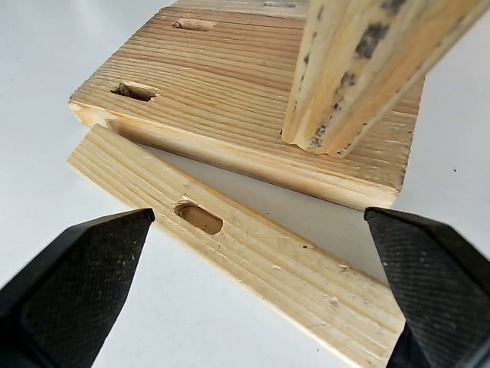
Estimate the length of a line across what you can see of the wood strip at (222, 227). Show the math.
Actual size ≈ 21.4 cm
Endpoints: (86, 136), (394, 342)
Size in the image = √((394 − 86)² + (342 − 136)²) = 371 px
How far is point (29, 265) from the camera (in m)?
0.05
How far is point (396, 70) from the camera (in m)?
0.08
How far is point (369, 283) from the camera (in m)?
0.10
